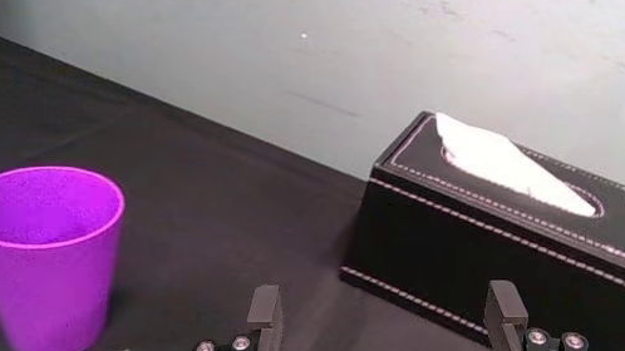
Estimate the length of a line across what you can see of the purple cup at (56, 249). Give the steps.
Physical span ≈ 9.3 cm
Edges: (23, 169), (94, 340)
Apparent span = sqrt((94 - 23)^2 + (340 - 169)^2) = 185 px
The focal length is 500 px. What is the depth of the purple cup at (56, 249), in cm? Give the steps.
Depth = focal length * physical span / apparent span = 500 * 9.3 / 185 = 25.1 cm
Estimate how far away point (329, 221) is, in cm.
40.6
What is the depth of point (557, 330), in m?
0.30
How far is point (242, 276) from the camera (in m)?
0.33
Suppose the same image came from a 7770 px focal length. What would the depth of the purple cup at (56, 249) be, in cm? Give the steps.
Depth = focal length * physical span / apparent span = 7770 * 9.3 / 185 = 390.6 cm
